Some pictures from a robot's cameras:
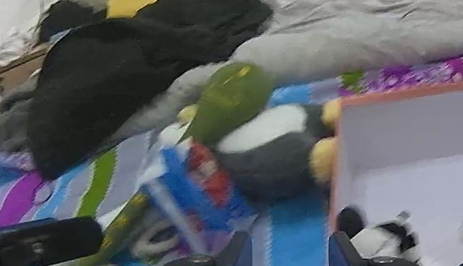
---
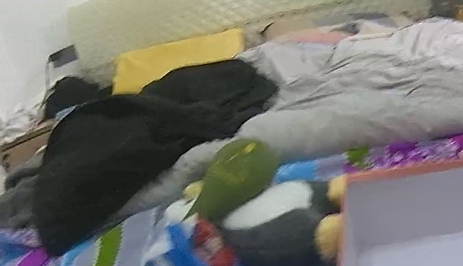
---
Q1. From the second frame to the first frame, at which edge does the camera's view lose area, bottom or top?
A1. top

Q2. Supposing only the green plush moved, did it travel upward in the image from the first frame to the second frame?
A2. no

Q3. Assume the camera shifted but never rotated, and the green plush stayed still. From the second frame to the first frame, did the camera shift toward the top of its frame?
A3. no

